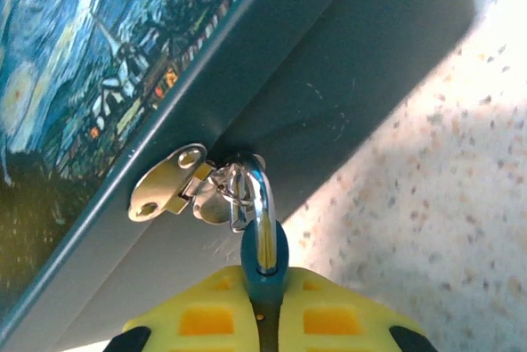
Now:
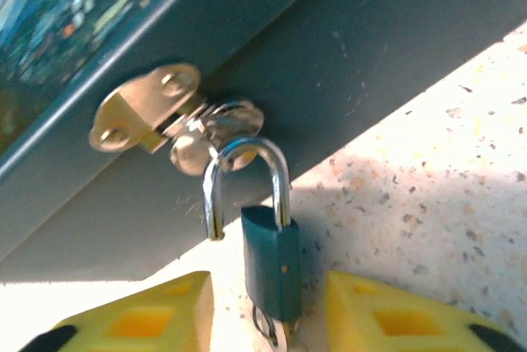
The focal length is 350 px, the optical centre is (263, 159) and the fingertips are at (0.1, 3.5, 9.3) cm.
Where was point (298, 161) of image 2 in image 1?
[301, 188]
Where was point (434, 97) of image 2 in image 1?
[415, 108]
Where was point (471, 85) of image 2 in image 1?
[443, 93]
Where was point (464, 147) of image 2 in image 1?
[448, 146]
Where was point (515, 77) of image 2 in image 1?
[478, 80]
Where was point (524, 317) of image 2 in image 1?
out of view
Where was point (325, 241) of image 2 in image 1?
[347, 249]
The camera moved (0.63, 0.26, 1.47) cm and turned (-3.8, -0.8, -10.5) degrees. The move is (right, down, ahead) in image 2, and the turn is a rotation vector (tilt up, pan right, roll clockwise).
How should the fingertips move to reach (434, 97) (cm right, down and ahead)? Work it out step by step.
Match in image 1: (415, 108)
Lens distortion: small
Without the rotation = (415, 108) rotated by (3.8, 0.8, 10.5) degrees = (431, 113)
Parallax in y = 113 - 97 = 16 px
Pixels from centre = 113 - 159 = -46 px
Depth = (focal length * move down - pixels from centre * move ahead) / parallax = (350 * 0.26 - (-46) * 1.47) / 16 = (91 - (-67.62)) / 16 = 158.62 / 16 = 9.9 cm
Right of the camera = (x - centre x) * depth / focal length = (434 - 263) * 9.9 / 350 = 4.8 cm
Down from the camera = (y - centre y) * depth / focal length = (97 - 159) * 9.9 / 350 = -1.8 cm
From the fingertips = (right, down, depth) - fingertips = (4.8, -1.8, 9.9) - (0.1, 3.5, 9.3) = (4.7, -5.3, 0.6) cm
Between the fingers? no
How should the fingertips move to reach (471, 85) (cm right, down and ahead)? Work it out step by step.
Match in image 1: (443, 93)
Lens distortion: small
Without the rotation = (443, 93) rotated by (3.8, 0.8, 10.5) degrees = (463, 103)
Parallax in y = 103 - 85 = 18 px
Pixels from centre = 103 - 159 = -56 px
Depth = (focal length * move down - pixels from centre * move ahead) / parallax = (350 * 0.26 - (-56) * 1.47) / 18 = (91 - (-82.32)) / 18 = 173.32 / 18 = 9.6 cm
Right of the camera = (x - centre x) * depth / focal length = (471 - 263) * 9.6 / 350 = 5.7 cm
Down from the camera = (y - centre y) * depth / focal length = (85 - 159) * 9.6 / 350 = -2.0 cm
From the fingertips = (right, down, depth) - fingertips = (5.7, -2.0, 9.6) - (0.1, 3.5, 9.3) = (5.6, -5.5, 0.3) cm
Between the fingers? no
